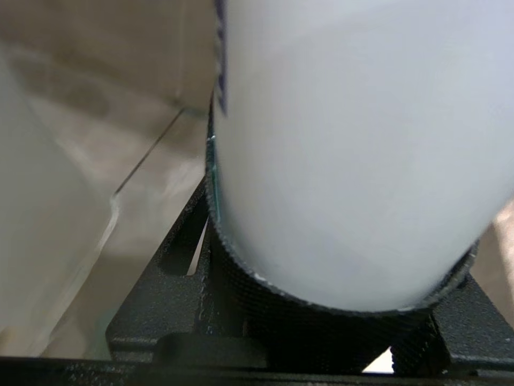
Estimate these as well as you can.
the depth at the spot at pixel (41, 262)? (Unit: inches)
8.4
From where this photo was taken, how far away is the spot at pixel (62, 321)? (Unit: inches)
9.6
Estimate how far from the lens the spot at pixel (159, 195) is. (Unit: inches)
13.2
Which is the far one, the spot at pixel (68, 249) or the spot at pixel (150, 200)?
spot at pixel (150, 200)
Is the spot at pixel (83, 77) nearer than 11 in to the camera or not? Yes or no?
no
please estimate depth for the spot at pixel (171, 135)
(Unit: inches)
15.3
